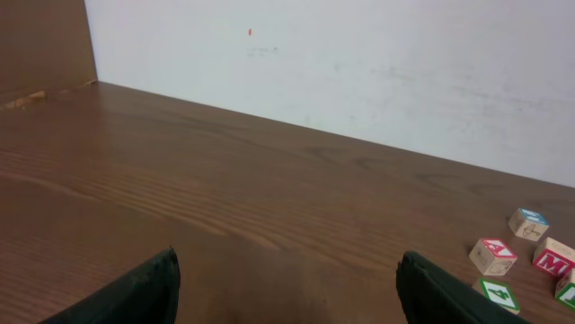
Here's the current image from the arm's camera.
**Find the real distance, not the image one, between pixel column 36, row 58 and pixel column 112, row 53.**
139 mm.

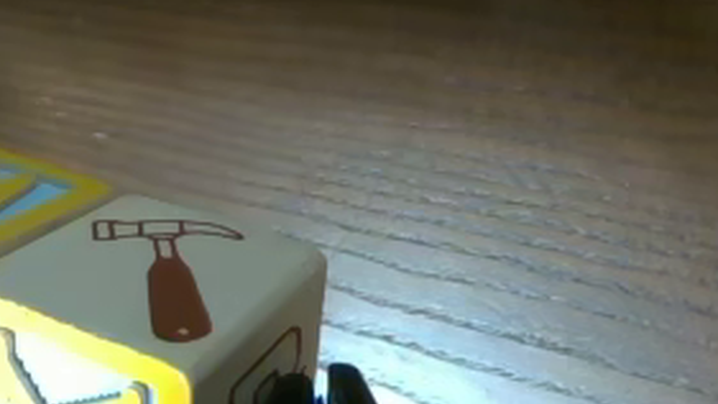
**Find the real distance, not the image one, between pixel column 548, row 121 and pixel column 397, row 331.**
58 mm.

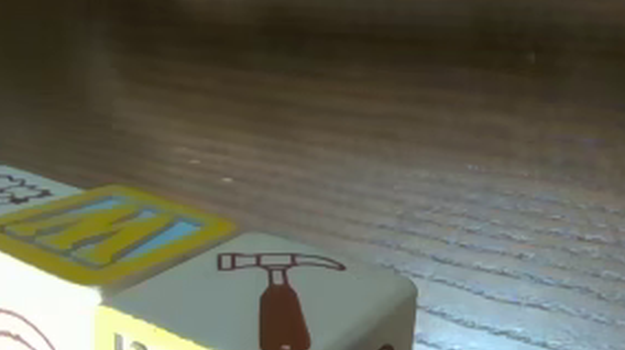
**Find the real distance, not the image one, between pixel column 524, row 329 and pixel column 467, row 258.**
23 mm.

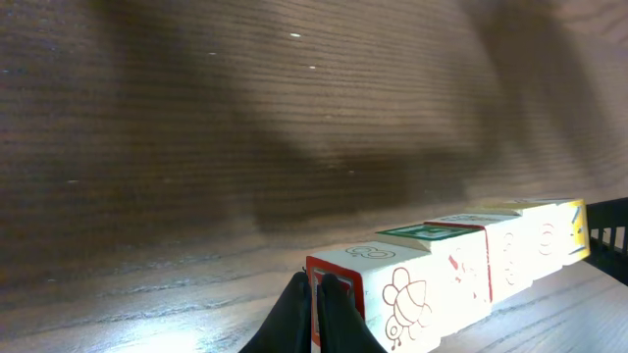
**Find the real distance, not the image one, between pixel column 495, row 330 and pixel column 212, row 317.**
213 mm.

